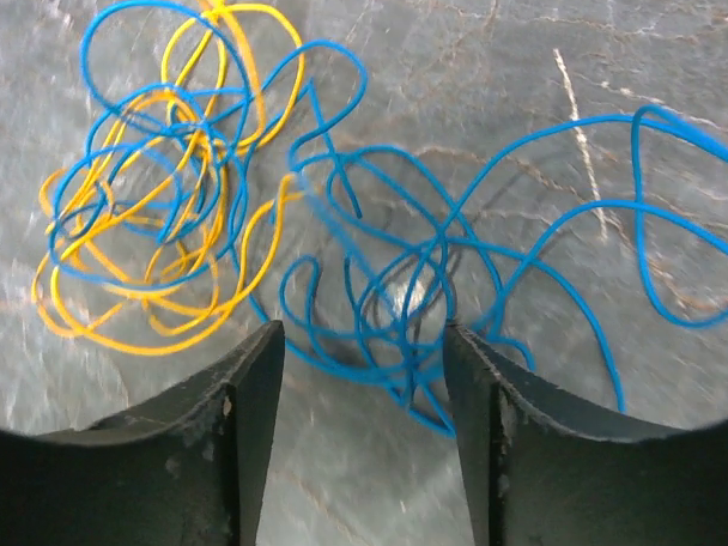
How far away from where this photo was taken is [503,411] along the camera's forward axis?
0.09 metres

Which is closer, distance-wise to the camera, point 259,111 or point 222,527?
point 222,527

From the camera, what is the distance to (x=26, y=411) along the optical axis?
0.686 ft

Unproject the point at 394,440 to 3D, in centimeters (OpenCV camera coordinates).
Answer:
(1.0, 5.7, 15.9)

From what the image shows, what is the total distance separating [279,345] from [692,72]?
0.513 ft

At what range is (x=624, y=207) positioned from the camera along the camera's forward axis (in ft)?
0.48

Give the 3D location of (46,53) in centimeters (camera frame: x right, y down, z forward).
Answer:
(-16.0, -11.1, 23.6)

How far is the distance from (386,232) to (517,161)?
5.2cm

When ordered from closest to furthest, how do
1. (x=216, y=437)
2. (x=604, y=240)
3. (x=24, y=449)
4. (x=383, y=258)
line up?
(x=24, y=449) < (x=216, y=437) < (x=604, y=240) < (x=383, y=258)

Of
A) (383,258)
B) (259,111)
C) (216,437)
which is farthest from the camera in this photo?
(259,111)

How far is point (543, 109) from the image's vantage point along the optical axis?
15.9 centimetres

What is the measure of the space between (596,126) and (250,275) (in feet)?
0.44

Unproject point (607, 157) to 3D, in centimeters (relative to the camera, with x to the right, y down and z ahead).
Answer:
(7.9, -3.8, 15.1)

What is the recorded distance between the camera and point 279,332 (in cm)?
14.6

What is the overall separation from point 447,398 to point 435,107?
10.3 cm

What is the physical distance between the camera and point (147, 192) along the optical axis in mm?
205

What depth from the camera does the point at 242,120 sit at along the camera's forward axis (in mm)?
195

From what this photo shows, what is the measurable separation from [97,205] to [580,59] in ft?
0.68

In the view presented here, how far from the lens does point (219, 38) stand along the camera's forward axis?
20.4cm

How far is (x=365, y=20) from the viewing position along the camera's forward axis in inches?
7.24

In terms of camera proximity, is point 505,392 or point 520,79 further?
point 520,79

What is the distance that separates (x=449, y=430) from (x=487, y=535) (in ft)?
0.18

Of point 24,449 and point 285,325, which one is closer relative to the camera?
point 24,449
